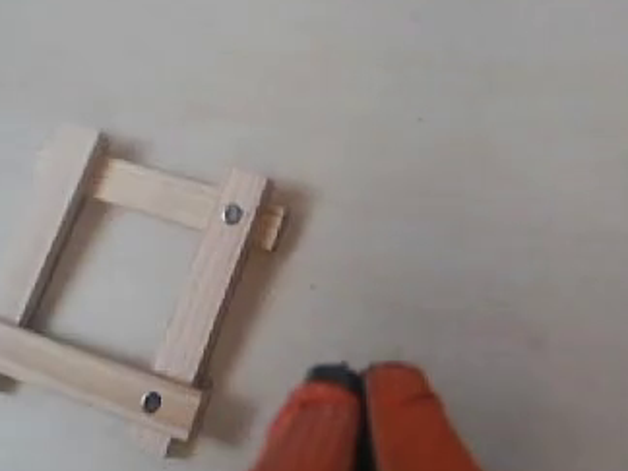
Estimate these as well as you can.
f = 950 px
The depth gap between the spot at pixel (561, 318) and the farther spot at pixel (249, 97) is 5.6 cm.
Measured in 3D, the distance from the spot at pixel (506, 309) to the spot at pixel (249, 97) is 13.8 cm.
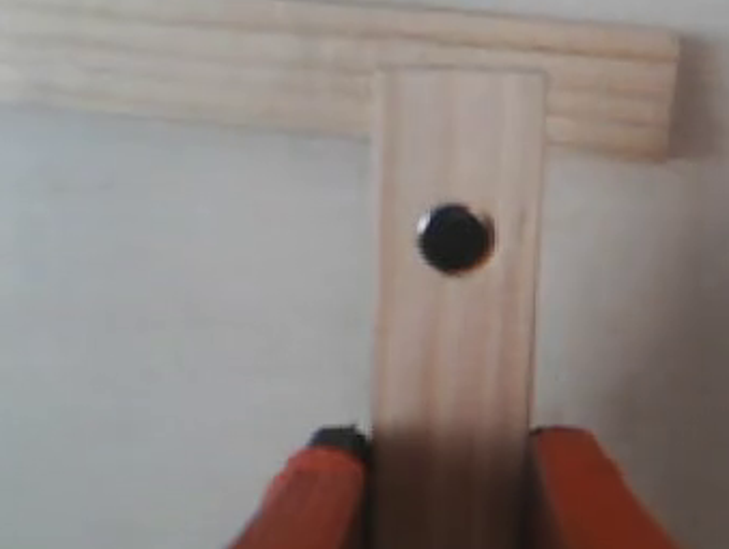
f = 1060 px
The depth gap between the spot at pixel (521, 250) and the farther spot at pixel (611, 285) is 5.2 cm.
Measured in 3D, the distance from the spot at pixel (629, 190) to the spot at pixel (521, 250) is 5.5 cm.
